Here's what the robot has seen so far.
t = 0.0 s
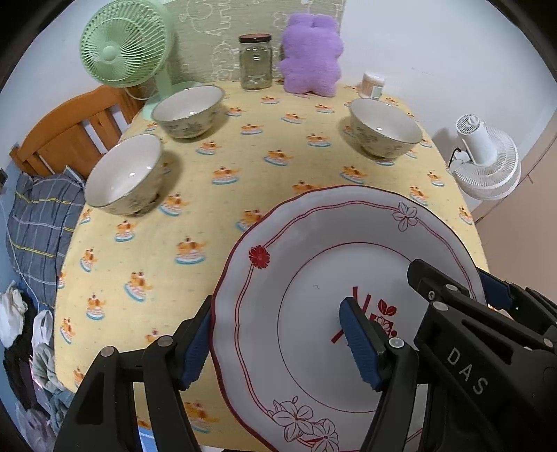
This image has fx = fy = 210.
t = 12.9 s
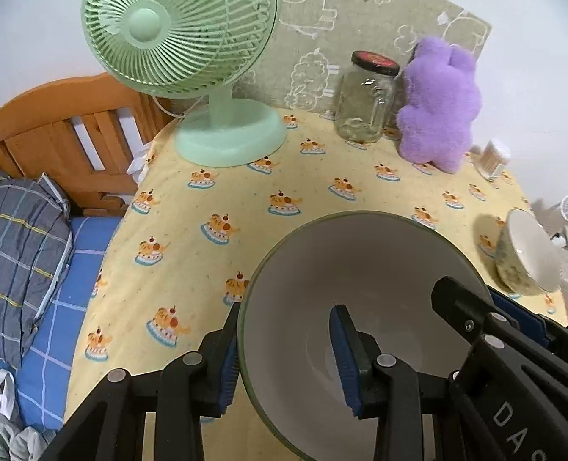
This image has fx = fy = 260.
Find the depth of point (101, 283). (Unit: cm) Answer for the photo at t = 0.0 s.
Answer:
20.9
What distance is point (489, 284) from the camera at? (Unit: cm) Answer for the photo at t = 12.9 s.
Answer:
25.9
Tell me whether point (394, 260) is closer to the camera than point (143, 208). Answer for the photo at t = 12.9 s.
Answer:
yes
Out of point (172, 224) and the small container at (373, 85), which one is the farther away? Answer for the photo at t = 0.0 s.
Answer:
small container at (373, 85)
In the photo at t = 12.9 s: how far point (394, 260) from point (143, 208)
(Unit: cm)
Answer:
28.4
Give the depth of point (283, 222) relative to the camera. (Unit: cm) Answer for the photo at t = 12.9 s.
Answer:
29.1
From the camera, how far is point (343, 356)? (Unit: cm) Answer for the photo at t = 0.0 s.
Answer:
11.1
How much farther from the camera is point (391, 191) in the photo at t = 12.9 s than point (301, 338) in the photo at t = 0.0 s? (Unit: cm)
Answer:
21.9
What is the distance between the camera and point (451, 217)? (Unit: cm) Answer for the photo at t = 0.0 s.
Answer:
27.3
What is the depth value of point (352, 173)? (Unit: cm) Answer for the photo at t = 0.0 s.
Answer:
29.5
